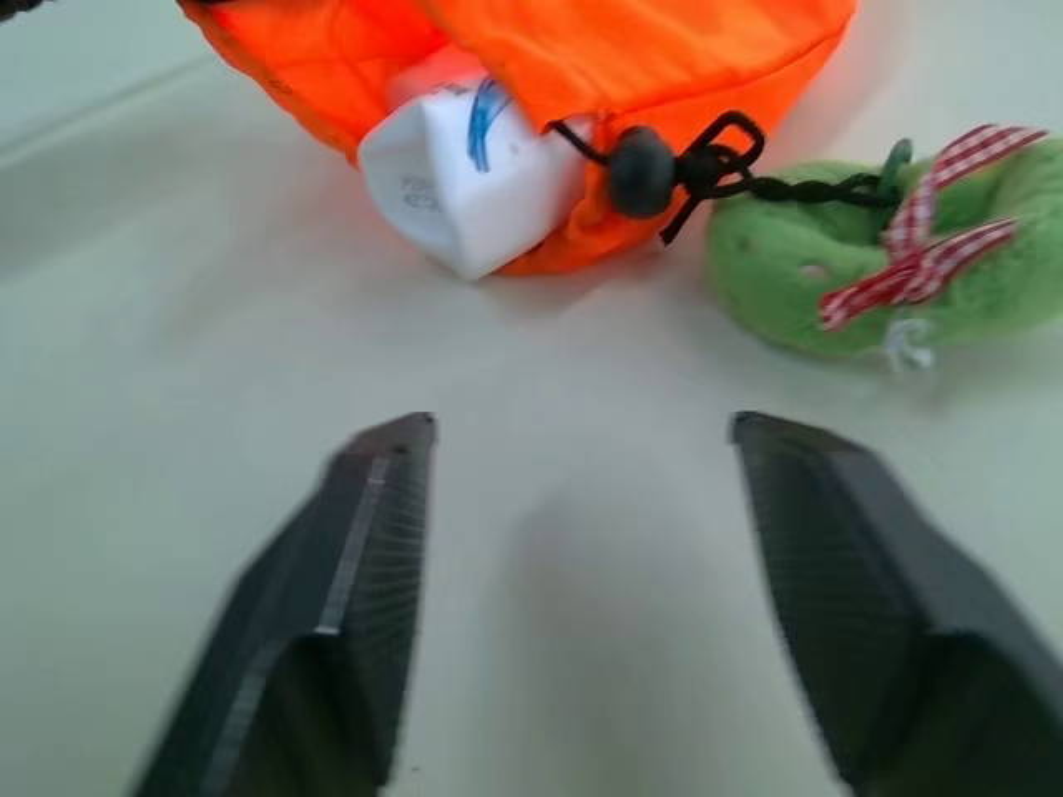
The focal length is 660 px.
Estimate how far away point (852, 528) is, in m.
0.07
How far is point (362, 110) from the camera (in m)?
0.17
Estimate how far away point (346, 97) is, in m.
0.16
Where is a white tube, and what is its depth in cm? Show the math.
Position in the image: (457, 175)
Edges: (394, 110), (542, 238)
Size in pixels = √((542 - 394)² + (238 - 110)²) = 196 px
Actual size ≈ 4.5 cm
Distance = focal length × actual size / size in pixels = 660 × 4.5 / 196 = 15.2 cm
